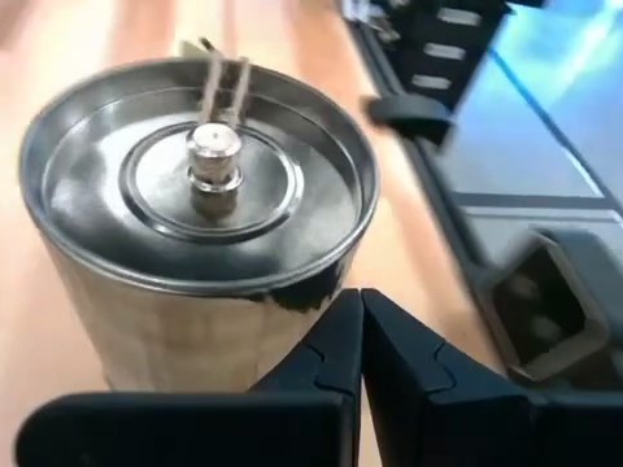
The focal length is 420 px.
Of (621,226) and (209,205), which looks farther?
(621,226)

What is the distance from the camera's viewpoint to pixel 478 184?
156.2cm

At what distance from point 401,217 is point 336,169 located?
0.340 ft

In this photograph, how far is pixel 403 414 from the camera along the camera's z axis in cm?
6.8

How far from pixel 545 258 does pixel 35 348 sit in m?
0.180

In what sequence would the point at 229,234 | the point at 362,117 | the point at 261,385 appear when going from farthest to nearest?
1. the point at 362,117
2. the point at 229,234
3. the point at 261,385

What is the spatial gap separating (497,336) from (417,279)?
4.2 cm

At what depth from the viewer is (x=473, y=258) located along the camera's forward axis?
0.204 meters

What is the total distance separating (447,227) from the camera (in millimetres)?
217

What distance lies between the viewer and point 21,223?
17.8 cm

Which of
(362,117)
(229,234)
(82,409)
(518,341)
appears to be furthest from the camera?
(362,117)

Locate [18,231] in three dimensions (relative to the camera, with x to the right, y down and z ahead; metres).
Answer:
(-0.120, -0.001, 0.175)

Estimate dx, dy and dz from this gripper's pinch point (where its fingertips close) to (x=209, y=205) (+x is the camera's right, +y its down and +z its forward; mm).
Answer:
(-38, -27, -6)

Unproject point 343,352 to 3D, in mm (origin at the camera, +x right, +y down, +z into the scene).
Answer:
(5, 20, 71)

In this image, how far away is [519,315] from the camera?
0.155 metres

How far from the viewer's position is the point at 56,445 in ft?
0.120

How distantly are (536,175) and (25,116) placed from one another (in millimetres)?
1815

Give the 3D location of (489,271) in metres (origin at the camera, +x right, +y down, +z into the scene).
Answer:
(0.075, 0.016, 0.173)

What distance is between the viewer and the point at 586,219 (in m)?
1.519

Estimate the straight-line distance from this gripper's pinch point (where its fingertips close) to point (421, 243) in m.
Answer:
0.107

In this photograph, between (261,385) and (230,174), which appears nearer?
(261,385)

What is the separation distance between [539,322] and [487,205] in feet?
4.737

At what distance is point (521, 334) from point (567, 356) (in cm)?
2.0

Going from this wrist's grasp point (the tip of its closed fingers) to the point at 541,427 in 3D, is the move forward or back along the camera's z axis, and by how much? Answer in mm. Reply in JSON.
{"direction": "back", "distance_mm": 74}

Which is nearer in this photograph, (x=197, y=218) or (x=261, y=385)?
(x=261, y=385)

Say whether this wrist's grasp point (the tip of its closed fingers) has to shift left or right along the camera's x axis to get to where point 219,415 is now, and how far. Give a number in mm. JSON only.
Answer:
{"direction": "left", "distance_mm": 21}

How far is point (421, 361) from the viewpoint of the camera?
2.64 inches
